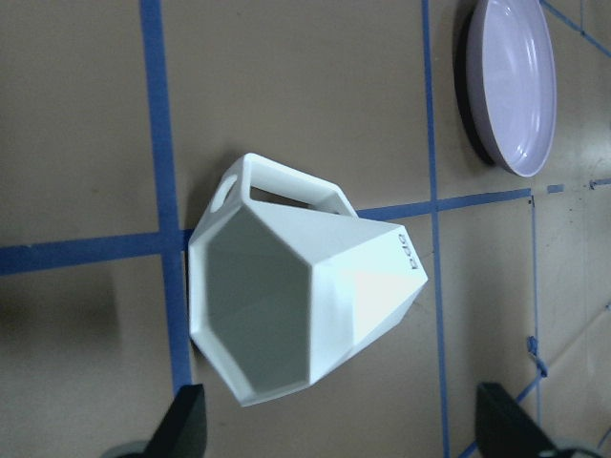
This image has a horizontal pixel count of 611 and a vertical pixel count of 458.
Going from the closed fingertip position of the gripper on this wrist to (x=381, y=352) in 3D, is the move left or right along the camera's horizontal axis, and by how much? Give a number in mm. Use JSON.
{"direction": "right", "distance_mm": 40}

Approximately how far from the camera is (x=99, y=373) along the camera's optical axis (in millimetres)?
178

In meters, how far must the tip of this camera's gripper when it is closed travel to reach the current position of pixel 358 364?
0.144

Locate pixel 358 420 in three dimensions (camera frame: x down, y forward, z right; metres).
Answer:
(0.130, 0.299, 0.033)

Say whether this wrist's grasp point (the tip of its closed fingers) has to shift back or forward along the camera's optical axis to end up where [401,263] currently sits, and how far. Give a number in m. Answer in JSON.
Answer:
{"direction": "forward", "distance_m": 0.058}

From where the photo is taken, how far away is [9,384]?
0.156m

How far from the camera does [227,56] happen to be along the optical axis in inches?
8.73

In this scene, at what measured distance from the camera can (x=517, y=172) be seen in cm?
43.0

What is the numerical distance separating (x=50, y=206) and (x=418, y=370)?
291mm

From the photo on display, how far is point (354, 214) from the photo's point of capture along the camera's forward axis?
0.246 meters

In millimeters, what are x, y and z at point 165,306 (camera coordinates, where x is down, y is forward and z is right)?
(35, 198, -65)

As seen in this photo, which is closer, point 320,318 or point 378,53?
point 320,318

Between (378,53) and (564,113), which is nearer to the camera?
(378,53)

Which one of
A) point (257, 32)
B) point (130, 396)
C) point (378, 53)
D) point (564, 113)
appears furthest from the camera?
point (564, 113)

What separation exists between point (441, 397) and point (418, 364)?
5.3 centimetres

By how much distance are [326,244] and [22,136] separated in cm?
11.9

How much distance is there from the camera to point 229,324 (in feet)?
0.625

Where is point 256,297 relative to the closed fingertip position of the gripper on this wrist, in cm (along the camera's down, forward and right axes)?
(-3.1, 1.6, -3.3)

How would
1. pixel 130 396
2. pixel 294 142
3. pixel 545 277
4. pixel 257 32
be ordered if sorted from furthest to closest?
1. pixel 545 277
2. pixel 294 142
3. pixel 257 32
4. pixel 130 396

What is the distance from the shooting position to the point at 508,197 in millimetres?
484

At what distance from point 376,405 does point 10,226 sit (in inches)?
10.01

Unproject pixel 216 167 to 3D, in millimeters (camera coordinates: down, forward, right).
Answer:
(-30, 217, -46)

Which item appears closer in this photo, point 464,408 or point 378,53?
point 378,53

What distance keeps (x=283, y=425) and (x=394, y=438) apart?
121 mm

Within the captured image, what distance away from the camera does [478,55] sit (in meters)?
0.371

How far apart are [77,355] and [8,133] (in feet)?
0.284

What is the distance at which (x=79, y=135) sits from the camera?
0.172 m
